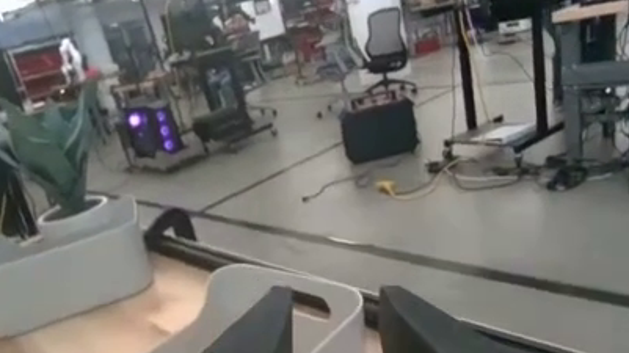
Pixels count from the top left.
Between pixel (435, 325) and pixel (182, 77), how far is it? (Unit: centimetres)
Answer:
560.4 centimeters
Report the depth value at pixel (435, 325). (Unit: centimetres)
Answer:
8.4 centimeters
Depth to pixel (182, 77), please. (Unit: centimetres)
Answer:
540.1 centimeters
